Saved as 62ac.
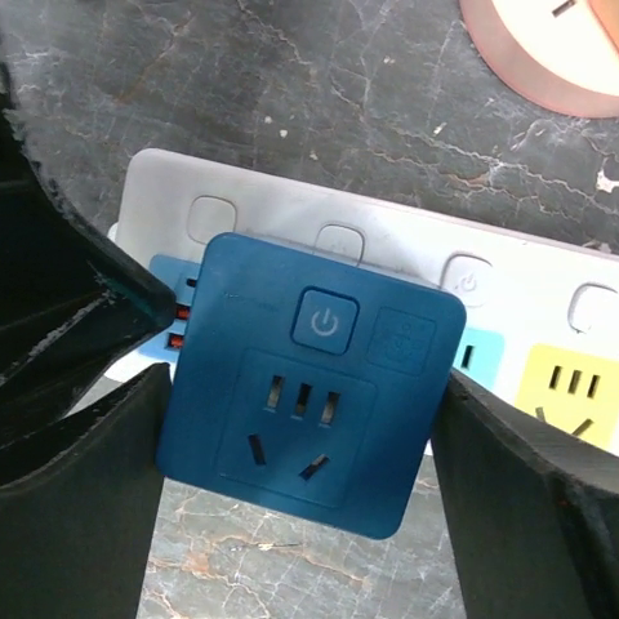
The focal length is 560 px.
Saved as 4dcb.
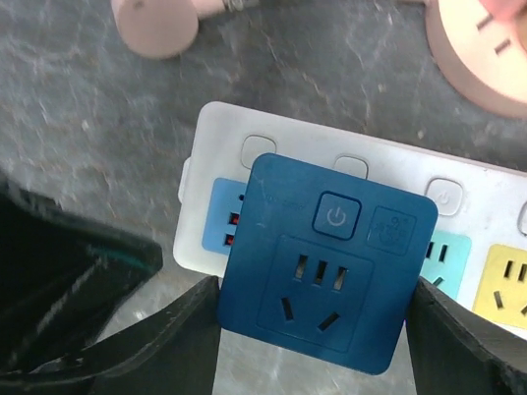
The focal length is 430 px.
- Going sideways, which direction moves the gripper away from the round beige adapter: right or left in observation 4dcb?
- right
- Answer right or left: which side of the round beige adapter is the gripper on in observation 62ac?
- left
